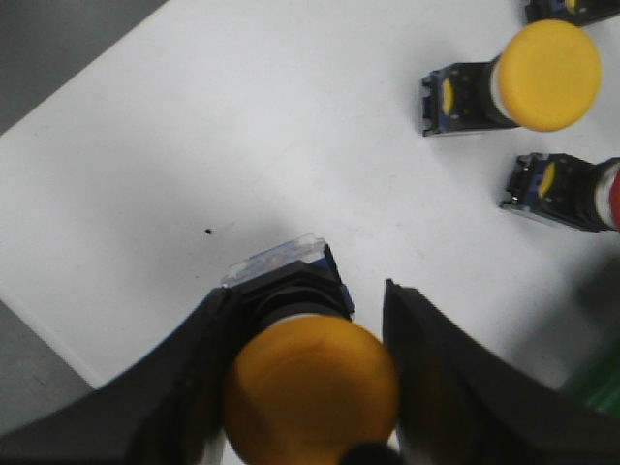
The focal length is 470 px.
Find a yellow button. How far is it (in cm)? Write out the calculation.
Location: (549, 72)
Endpoints: (549, 19), (549, 130)
Size in the image = 130 - 19 = 111 px
Actual size: about 3.8 cm
Depth = focal length * actual size / size in the image = 470 * 3.8 / 111 = 16.1 cm
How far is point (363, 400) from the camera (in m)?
0.10
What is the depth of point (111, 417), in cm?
6.6
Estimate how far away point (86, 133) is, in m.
0.21
